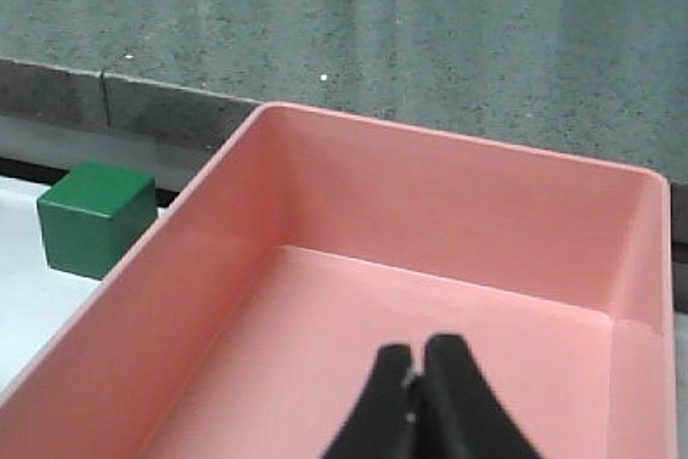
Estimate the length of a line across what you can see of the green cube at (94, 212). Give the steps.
True size ≈ 7.2 cm
Edge pixels: (48, 259), (135, 172)
Size in pixels = √((135 − 48)² + (259 − 172)²) = 123 px
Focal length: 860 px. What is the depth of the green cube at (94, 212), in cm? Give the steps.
Distance from the camera = focal length × true size ÷ size in pixels = 860 × 7.2 ÷ 123 = 50.3 cm
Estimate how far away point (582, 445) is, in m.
0.435
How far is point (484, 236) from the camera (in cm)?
51.8
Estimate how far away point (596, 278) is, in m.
0.516
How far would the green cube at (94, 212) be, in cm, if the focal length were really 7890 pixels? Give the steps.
Distance from the camera = focal length × true size ÷ size in pixels = 7890 × 7.2 ÷ 123 = 461.9 cm
